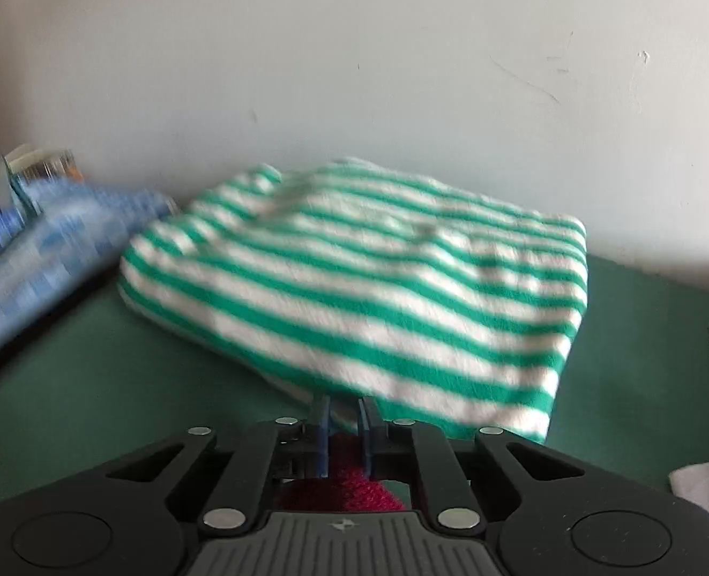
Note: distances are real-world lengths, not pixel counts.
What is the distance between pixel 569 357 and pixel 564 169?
15.7 cm

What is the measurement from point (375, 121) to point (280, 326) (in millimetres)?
238

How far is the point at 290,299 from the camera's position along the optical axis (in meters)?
0.185

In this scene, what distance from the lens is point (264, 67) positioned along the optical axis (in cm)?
36.3

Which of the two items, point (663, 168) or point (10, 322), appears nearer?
point (663, 168)

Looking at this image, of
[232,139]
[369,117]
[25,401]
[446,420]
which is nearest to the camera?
[446,420]

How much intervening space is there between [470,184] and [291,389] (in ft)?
0.782

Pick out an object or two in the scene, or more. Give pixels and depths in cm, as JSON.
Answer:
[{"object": "green-and-white striped sweater", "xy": [359, 289], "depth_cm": 18.2}]

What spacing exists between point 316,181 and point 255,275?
0.101m

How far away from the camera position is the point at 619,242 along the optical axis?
0.276 metres

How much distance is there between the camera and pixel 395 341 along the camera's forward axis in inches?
6.49

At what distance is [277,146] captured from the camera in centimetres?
41.4

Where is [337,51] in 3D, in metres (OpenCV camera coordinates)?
(-0.014, -0.216, 0.317)

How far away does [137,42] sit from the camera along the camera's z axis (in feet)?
1.368

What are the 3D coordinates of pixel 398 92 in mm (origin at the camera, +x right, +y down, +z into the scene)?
(38, -169, 314)

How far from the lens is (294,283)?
190 millimetres

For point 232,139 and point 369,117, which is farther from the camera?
point 232,139

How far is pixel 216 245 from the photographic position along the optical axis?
0.225 metres
